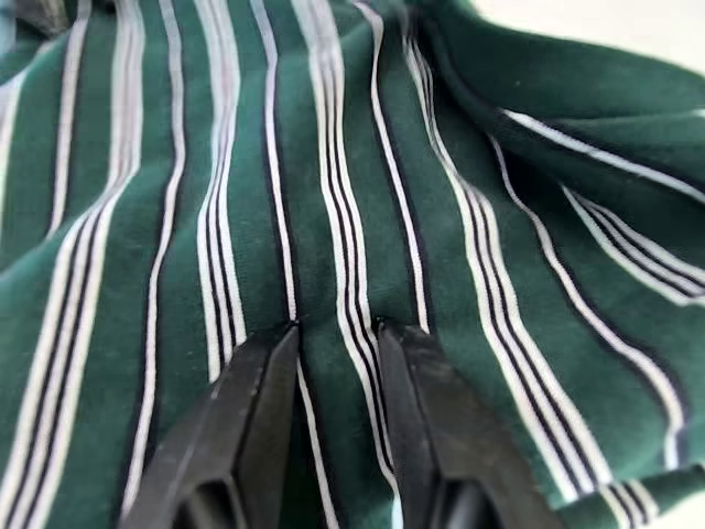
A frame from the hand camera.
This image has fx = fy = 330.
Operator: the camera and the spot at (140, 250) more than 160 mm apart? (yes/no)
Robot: No
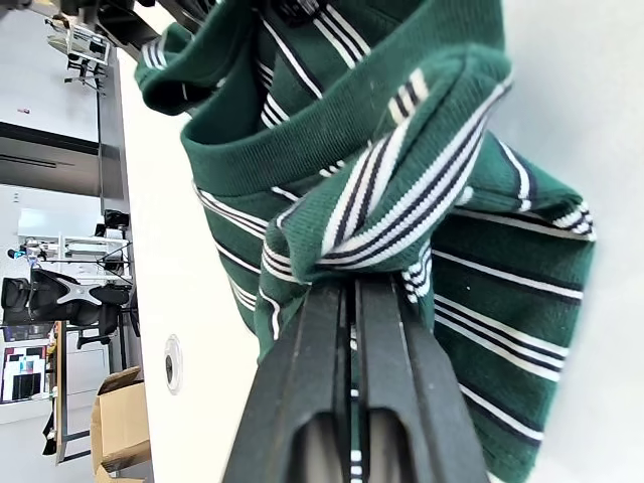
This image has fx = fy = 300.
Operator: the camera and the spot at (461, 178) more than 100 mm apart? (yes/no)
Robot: No
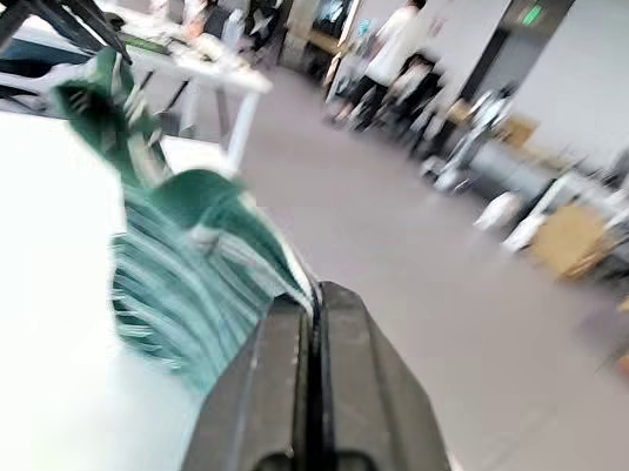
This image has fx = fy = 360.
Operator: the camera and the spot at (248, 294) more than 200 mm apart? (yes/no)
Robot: No
